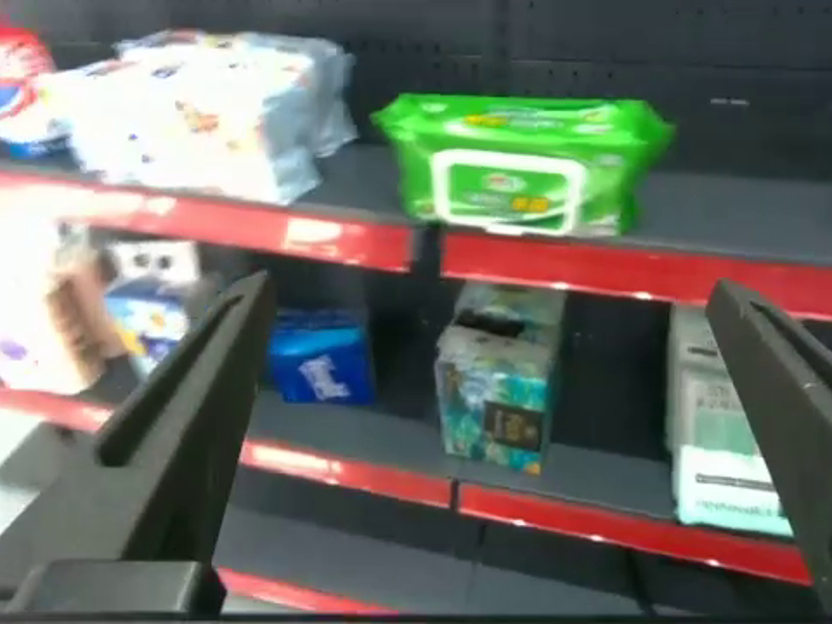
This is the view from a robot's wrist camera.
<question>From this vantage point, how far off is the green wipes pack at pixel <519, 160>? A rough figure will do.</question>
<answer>The depth is 43 cm.</answer>
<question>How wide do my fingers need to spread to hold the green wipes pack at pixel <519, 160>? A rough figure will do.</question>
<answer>It's about 11 cm across.</answer>
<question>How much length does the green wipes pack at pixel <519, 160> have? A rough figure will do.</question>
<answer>Roughly 19 cm at its longest.</answer>
